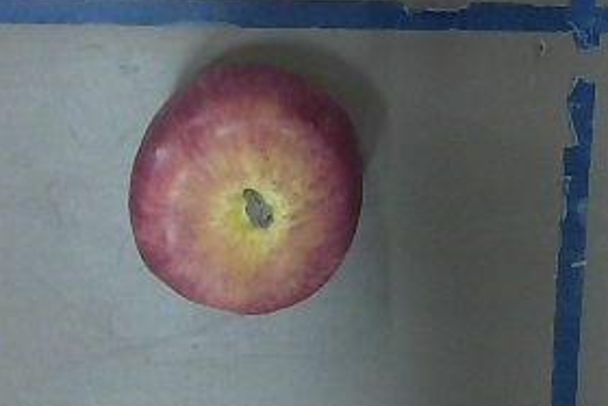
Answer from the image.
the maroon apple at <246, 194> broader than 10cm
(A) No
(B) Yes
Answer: A
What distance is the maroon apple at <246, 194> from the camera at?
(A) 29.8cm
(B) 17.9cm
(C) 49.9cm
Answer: A
